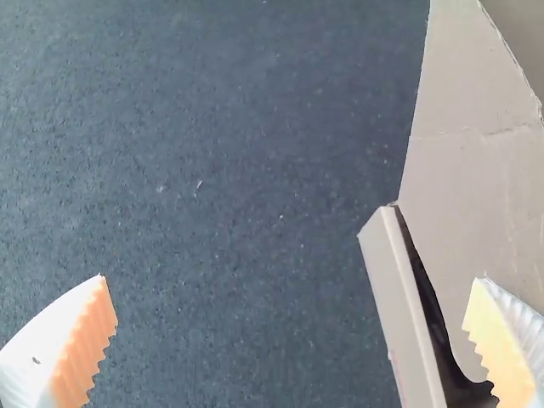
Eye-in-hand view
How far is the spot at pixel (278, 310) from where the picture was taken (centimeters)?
27.7 cm
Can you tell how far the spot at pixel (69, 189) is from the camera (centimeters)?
29.3 cm
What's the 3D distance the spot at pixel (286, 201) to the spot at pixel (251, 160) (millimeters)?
35 mm
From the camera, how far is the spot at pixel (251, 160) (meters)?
0.297 m
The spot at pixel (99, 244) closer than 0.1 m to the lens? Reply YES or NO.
NO
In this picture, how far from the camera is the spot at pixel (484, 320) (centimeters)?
11.3 cm
